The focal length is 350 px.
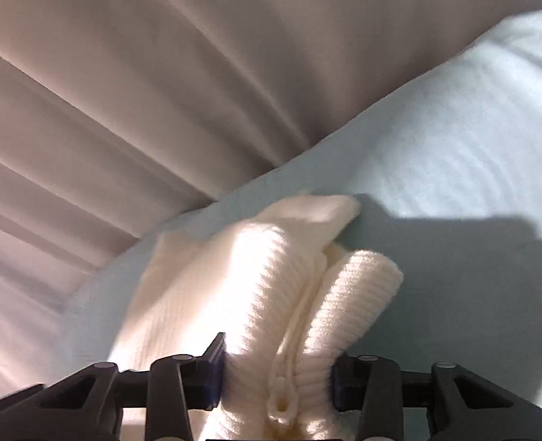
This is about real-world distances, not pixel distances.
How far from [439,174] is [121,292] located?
0.445 metres

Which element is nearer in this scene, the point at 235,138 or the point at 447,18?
the point at 447,18

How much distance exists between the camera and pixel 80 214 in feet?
1.718

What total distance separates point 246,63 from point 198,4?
0.084 meters

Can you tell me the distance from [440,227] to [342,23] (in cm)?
24.0

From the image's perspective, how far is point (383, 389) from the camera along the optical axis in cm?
7.4

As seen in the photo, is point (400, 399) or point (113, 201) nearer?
point (400, 399)

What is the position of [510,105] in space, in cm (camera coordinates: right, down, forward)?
(15.4, -8.0, 18.5)

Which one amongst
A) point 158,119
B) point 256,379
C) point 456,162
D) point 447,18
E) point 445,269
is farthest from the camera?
point 158,119

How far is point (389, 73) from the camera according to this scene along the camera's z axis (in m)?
0.357

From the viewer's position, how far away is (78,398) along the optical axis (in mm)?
69

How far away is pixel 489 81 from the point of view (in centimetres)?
21.0

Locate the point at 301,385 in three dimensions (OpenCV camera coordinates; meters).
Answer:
(0.010, 0.054, 0.109)

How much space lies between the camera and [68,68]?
11.90 inches

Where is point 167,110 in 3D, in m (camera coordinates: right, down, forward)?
(-0.114, -0.124, 0.372)

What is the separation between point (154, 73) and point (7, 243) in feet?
1.571

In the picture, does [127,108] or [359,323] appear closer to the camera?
[359,323]

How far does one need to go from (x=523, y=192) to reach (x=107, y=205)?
51.1 cm

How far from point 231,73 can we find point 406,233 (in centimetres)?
26.1

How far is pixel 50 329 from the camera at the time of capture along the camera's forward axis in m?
0.741

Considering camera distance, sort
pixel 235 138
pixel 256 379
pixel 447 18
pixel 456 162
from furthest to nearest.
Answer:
1. pixel 235 138
2. pixel 447 18
3. pixel 456 162
4. pixel 256 379

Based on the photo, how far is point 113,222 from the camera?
52.8 cm

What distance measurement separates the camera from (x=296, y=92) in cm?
38.2
